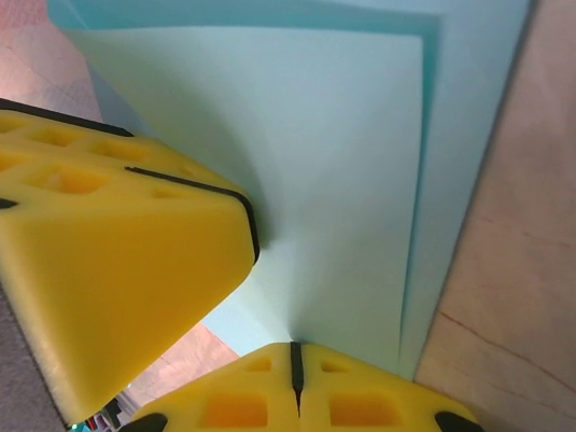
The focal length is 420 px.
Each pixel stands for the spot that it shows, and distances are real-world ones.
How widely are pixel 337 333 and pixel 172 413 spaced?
0.033 metres

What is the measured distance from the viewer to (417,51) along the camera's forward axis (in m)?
0.046

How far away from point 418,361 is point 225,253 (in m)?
0.037

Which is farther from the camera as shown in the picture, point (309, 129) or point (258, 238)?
point (258, 238)

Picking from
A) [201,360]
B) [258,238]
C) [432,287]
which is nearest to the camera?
[432,287]

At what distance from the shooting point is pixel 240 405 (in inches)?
2.75

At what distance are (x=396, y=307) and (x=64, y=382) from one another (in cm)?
5.0

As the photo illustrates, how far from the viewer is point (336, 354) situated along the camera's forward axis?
8.2 cm

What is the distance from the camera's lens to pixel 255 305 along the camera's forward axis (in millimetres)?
100

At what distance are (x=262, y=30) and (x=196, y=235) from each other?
0.108 feet

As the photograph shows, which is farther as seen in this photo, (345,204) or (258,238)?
(258,238)

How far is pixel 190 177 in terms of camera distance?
7.9cm

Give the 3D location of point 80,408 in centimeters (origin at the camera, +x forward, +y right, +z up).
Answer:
(6.1, -3.0, -2.8)

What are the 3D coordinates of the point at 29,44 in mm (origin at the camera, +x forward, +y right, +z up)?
(125, -77, 51)

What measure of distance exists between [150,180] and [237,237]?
0.058 feet

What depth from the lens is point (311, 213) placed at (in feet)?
0.233

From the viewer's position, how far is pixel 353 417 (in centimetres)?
7.0

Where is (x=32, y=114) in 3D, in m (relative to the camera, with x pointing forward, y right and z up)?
(0.089, -0.054, 0.021)

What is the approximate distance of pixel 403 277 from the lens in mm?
63

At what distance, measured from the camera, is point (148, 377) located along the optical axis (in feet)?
0.742

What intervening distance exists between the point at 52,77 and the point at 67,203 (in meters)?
0.087

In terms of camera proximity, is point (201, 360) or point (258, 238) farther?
point (201, 360)

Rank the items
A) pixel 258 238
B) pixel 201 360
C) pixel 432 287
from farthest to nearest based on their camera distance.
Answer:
1. pixel 201 360
2. pixel 258 238
3. pixel 432 287
